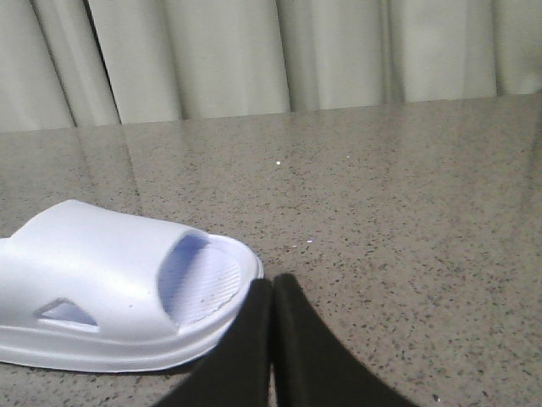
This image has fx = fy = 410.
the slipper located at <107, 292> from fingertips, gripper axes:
left 0.077 m, then down 0.040 m, then forward 0.069 m
